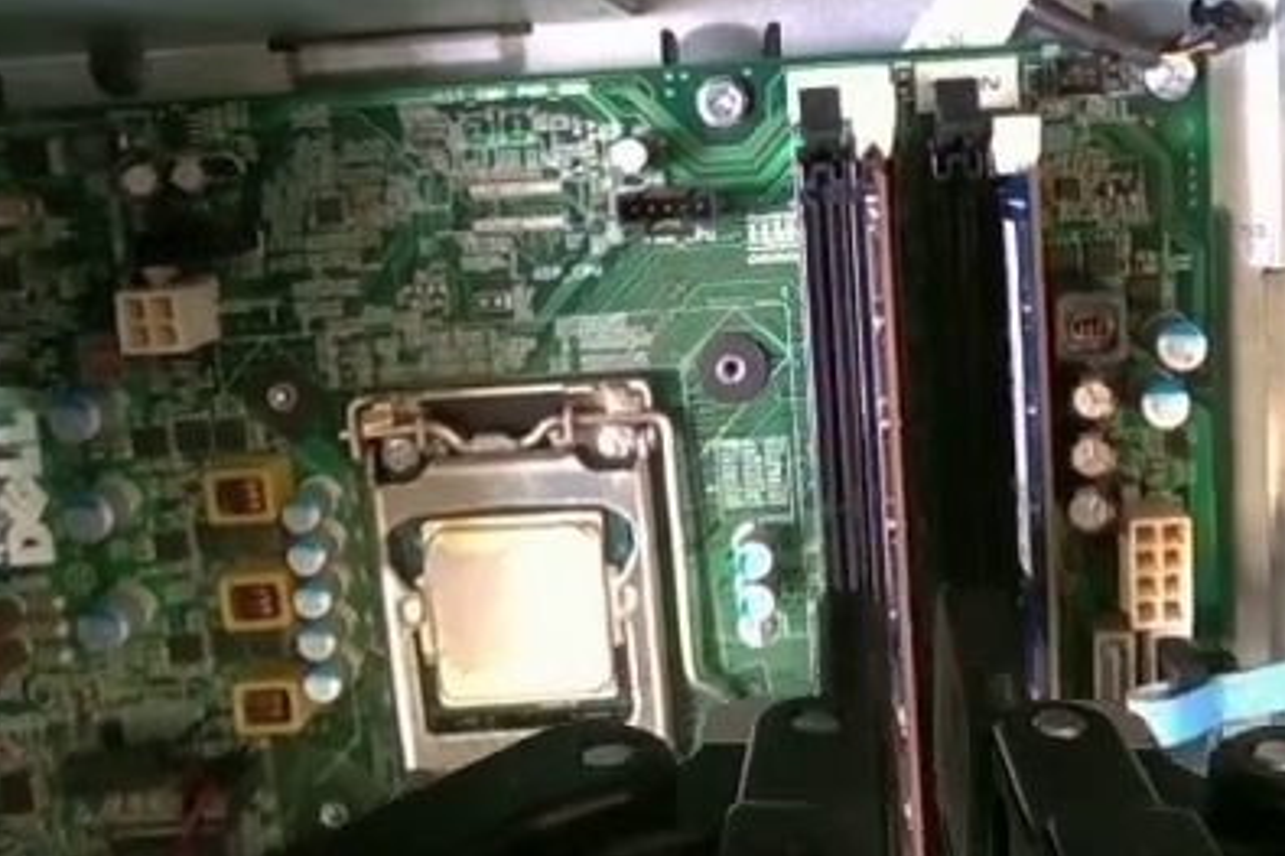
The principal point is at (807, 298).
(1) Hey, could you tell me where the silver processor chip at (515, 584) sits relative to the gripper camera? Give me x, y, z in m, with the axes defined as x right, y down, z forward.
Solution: (-0.049, 0.048, 0.213)
